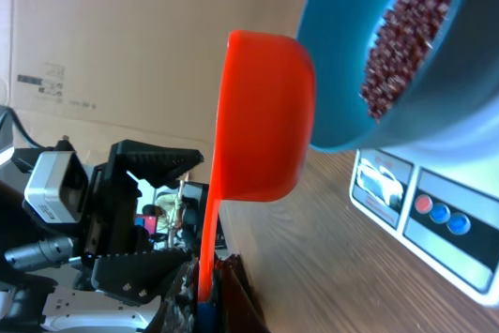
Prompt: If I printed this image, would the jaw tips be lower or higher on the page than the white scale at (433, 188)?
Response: The jaw tips are lower in the image.

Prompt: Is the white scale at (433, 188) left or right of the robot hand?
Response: I'm going with right.

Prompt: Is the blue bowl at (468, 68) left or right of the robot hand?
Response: I'm going with right.

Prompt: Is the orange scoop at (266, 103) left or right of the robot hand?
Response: I'm going with right.

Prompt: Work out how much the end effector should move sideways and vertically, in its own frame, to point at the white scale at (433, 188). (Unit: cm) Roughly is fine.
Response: The gripper should go 15 cm right and 3 cm down.

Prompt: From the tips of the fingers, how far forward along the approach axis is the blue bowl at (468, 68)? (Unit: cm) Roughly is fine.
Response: I'd say 7 cm.

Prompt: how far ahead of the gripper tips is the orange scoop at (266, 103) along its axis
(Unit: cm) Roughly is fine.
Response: I'd say 2 cm.

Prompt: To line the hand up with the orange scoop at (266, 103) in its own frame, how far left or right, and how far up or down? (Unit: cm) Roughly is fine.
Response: It's 2 cm right and 5 cm up.

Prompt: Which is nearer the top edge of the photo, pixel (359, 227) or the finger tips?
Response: Pixel (359, 227) is nearer the top of the photo than the finger tips.

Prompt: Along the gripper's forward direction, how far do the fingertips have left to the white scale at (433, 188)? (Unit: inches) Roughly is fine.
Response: That'd be 4 in.

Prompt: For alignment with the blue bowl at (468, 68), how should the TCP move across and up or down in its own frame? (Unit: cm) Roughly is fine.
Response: Aligning the claw with the blue bowl at (468, 68) in the tool frame takes 11 cm right and 6 cm up.

